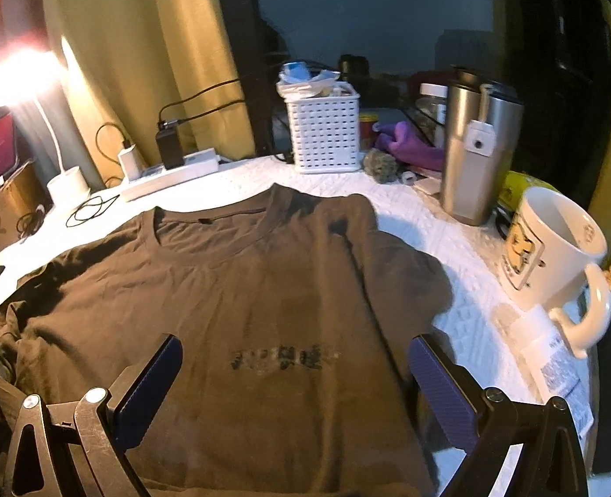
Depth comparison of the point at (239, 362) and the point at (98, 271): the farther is the point at (98, 271).
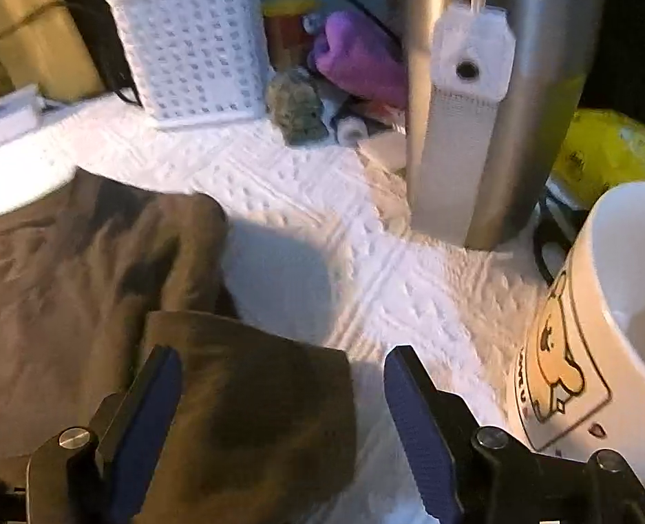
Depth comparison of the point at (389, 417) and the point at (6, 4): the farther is the point at (6, 4).
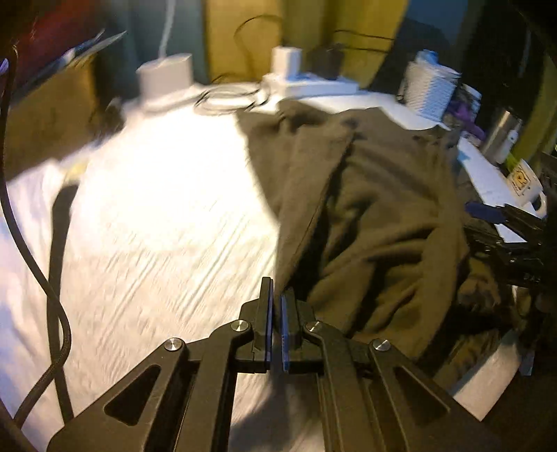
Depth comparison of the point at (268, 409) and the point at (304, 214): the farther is the point at (304, 214).
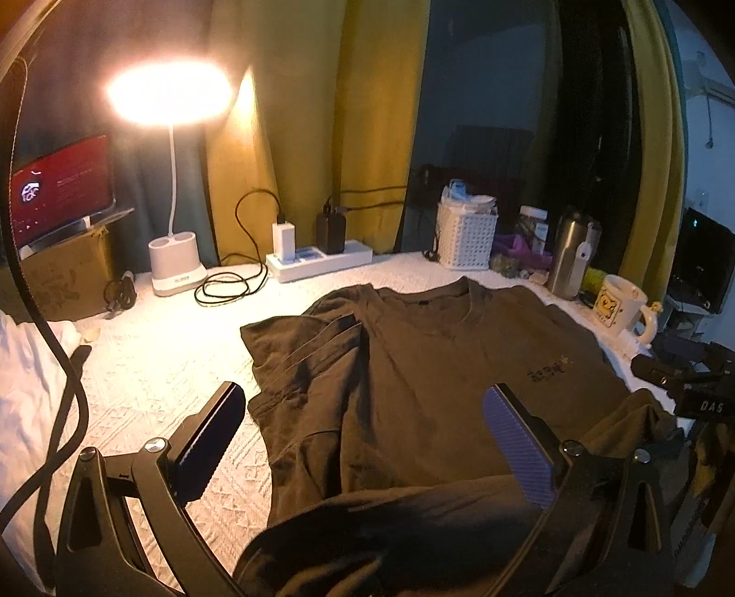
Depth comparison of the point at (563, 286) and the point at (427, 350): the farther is the point at (563, 286).
